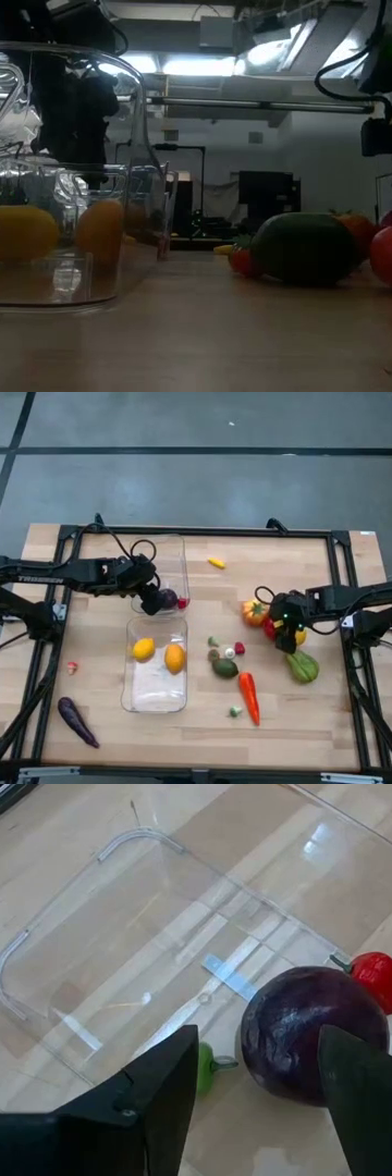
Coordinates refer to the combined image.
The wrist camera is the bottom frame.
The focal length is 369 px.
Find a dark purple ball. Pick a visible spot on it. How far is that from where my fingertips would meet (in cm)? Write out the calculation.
Where the fingertips would meet: at (262, 1042), depth ≈ 11.0 cm
Dark purple ball: at (299, 1042), depth ≈ 15.6 cm
Forward = object depth − fingertip depth = 15.6 − 11.0 = 4.6 cm
Right of the fingertips ≈ 2.0 cm
Down from the fingertips ≈ 0.8 cm
Straight-line distance = √(forward² + right² + down²) = √(4.6² + 2.0² + 0.8²) = 5.1 cm
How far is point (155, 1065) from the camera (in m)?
0.08
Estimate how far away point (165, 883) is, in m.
0.23
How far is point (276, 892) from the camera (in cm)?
23.4
